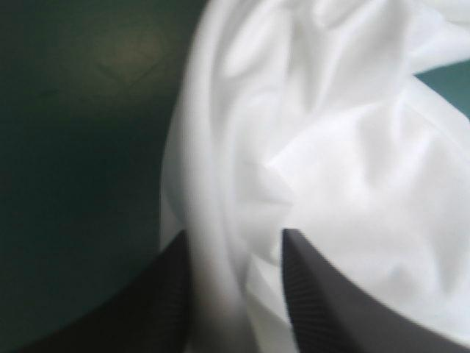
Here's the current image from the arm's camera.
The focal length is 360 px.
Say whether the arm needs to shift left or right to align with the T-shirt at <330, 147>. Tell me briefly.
Right.
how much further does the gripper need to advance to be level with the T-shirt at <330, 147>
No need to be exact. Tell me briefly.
7 cm along the approach axis.
